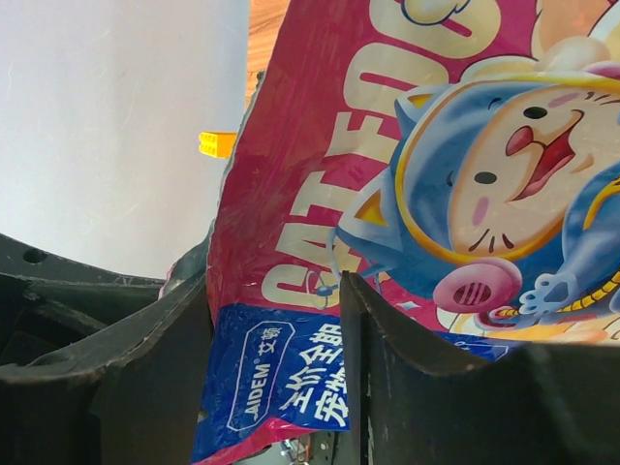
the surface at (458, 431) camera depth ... 0.046 meters
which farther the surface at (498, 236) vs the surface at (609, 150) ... The surface at (498, 236)
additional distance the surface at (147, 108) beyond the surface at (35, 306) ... 0.535 meters
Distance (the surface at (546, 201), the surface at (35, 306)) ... 0.203 meters
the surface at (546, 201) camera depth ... 0.148 meters
